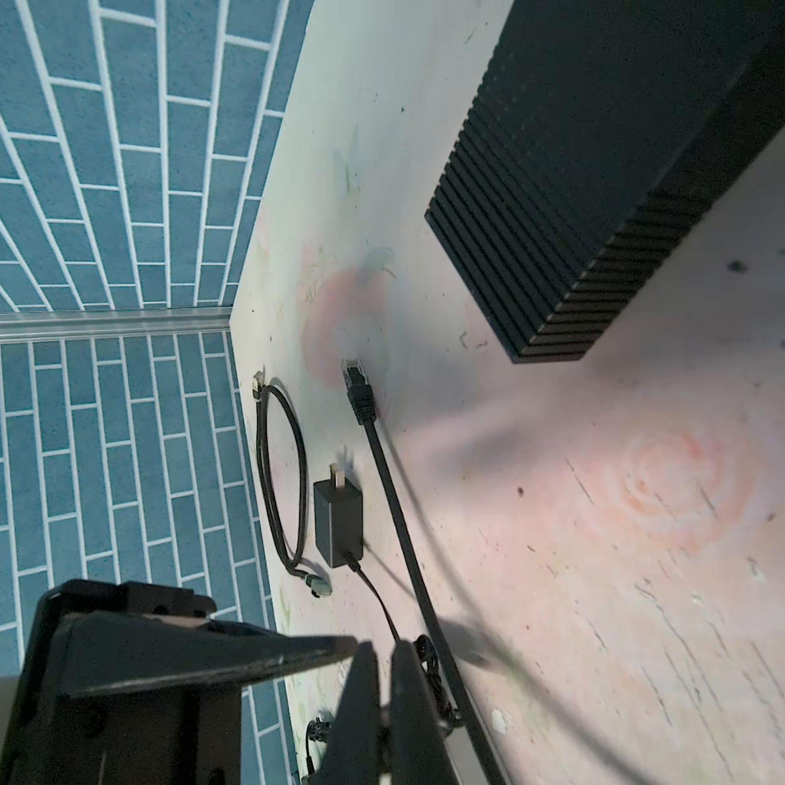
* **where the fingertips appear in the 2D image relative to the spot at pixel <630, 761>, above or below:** above
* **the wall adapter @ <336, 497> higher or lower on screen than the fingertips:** higher
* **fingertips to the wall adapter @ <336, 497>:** 8.7 in
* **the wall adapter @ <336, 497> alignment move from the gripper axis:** left: 1.1 in / down: 4.1 in
